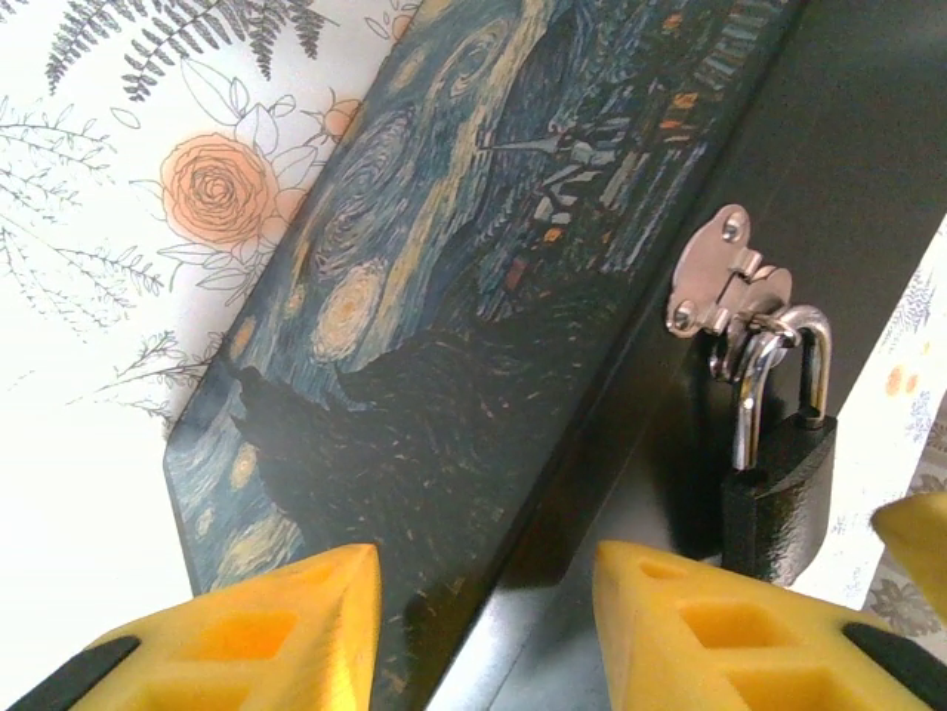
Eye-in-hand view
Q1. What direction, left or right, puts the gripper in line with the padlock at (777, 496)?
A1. right

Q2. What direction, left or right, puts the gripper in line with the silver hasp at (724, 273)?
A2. right

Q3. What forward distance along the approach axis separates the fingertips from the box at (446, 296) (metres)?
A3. 0.046 metres

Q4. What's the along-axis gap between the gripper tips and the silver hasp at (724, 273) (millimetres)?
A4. 19 millimetres

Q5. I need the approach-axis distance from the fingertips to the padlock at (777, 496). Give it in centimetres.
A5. 1.4 centimetres

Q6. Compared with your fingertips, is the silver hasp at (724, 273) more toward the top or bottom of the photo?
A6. top

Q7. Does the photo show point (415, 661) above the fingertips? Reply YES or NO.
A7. NO

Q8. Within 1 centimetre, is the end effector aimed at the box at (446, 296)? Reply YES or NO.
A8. NO

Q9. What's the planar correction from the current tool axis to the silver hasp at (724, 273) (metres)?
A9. right 0.037 metres and up 0.044 metres

